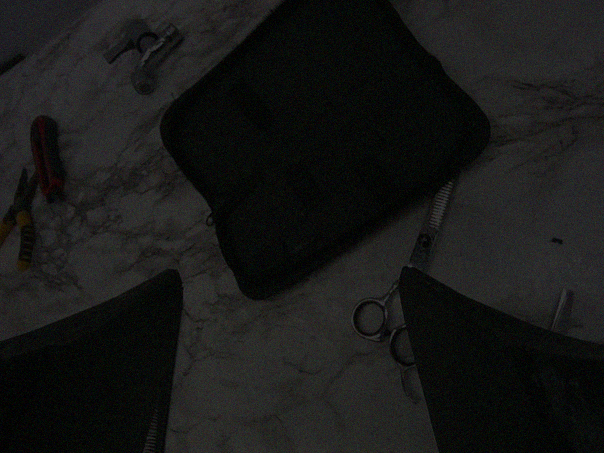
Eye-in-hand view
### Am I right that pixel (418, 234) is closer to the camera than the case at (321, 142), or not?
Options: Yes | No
Yes

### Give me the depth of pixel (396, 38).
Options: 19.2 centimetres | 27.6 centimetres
27.6 centimetres

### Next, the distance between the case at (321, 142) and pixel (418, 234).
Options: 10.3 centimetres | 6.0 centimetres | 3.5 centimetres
10.3 centimetres

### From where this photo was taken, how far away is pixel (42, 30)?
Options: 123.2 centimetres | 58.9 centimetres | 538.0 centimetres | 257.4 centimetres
58.9 centimetres

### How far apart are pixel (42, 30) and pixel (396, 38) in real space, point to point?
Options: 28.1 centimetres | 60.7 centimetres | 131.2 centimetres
60.7 centimetres

